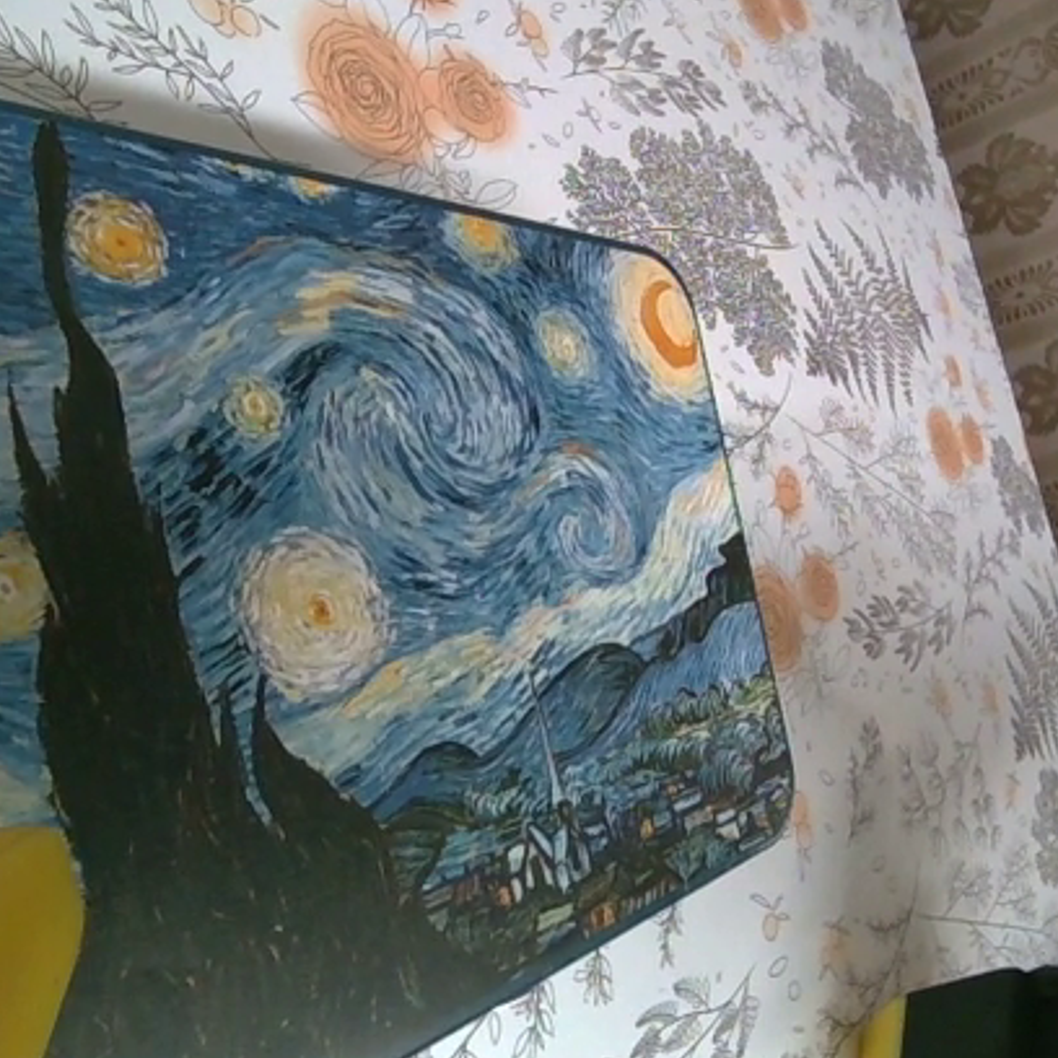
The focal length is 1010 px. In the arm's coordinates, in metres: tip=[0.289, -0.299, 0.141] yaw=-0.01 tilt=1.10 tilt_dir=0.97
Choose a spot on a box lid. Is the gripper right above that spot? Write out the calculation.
Box lid: pixel (291, 548)
Spot straight below the gripper: (279, 879)
Offset right in the picture ≈ -0.003 m
Offset up in the picture ≈ 0.042 m
Picture right, in the arm's axes = (cos(yaw), sin(yaw)) = (cos(-0.01), sin(-0.01)) = (1.000, -0.010)
Picture up, in the arm's axes = (-sin(yaw), cos(yaw)) = (0.010, 1.000)
Move = offset right × picture right + offset up × picture up = -0.003 × (1.000, -0.010) + 0.042 × (0.010, 1.000) = (-0.003, 0.042) m
Target = tip + move = (0.289, -0.299) + (-0.003, 0.042) = (0.286, -0.257) m
Distance to move = √((-0.003)² + 0.042²) = 0.042 m
Lined up (within 0.02 m)? 0.042 ≥ 0.02, so no
